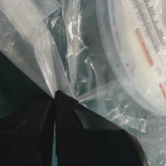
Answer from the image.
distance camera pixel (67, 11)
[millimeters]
The camera is 166 mm from pixel (67, 11).
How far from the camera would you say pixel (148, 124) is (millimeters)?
Roughly 205 mm from the viewpoint.
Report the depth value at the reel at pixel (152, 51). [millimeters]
196 mm from the camera.
